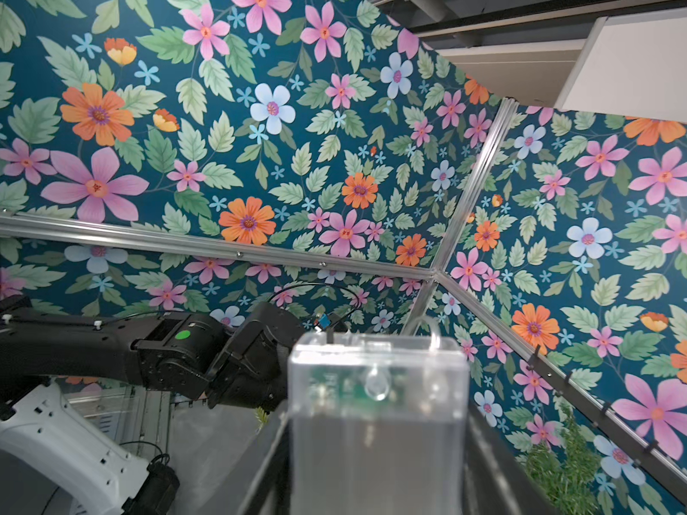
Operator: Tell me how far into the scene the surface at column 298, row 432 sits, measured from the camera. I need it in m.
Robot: Estimated at 0.075 m.
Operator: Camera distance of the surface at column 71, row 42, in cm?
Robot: About 44.9 cm from the camera.
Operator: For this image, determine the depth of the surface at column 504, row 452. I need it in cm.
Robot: Looks like 6.7 cm.
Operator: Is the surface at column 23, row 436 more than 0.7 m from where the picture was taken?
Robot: no
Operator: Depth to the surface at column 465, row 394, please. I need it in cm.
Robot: Somewhere near 7.2 cm.
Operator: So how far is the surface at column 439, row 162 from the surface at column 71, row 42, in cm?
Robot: My estimate is 76.6 cm.
